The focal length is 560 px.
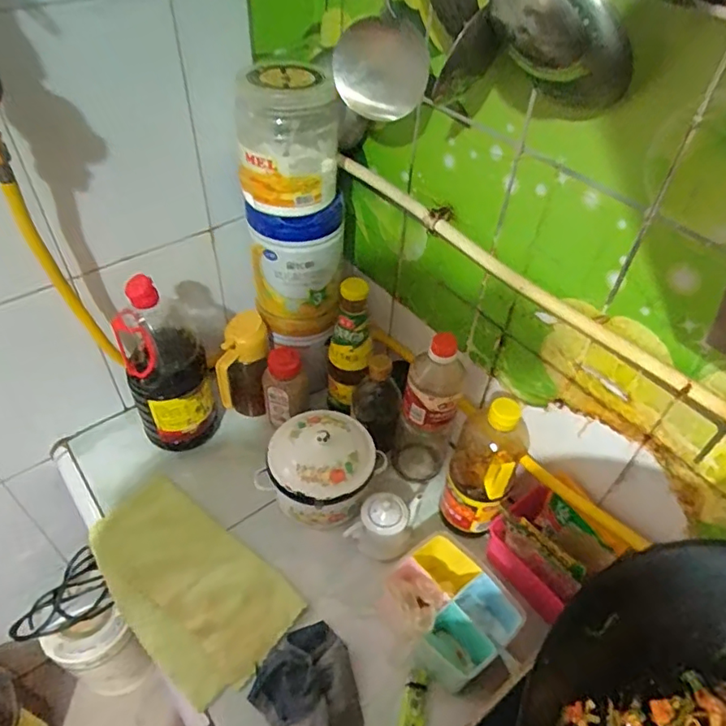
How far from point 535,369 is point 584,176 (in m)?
0.24

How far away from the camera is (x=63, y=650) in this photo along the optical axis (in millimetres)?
995

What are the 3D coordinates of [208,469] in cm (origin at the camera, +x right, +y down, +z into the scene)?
(-24.1, 16.6, 86.6)

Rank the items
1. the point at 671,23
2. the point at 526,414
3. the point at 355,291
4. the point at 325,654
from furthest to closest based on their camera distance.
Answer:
1. the point at 526,414
2. the point at 355,291
3. the point at 325,654
4. the point at 671,23

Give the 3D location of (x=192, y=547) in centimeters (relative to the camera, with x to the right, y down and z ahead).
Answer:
(-22.9, 24.9, 75.0)

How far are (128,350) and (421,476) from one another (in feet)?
1.60

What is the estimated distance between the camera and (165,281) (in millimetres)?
879

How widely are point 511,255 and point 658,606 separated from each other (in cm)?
40.2

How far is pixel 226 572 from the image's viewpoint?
2.411ft

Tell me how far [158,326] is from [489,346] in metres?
0.45

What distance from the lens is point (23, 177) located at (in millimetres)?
587

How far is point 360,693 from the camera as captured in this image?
2.106 feet

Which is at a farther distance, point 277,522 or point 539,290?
point 277,522

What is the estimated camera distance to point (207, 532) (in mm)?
761

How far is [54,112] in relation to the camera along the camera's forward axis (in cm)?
66.4

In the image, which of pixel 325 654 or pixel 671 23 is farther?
pixel 325 654

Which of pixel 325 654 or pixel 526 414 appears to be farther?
pixel 526 414

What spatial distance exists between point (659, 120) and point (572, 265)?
0.507 ft

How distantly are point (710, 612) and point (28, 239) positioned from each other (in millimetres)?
751

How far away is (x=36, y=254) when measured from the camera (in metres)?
0.67

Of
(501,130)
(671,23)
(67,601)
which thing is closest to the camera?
(671,23)

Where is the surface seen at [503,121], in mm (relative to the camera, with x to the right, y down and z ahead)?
(147, -254, 585)

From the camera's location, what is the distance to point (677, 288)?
49.6cm
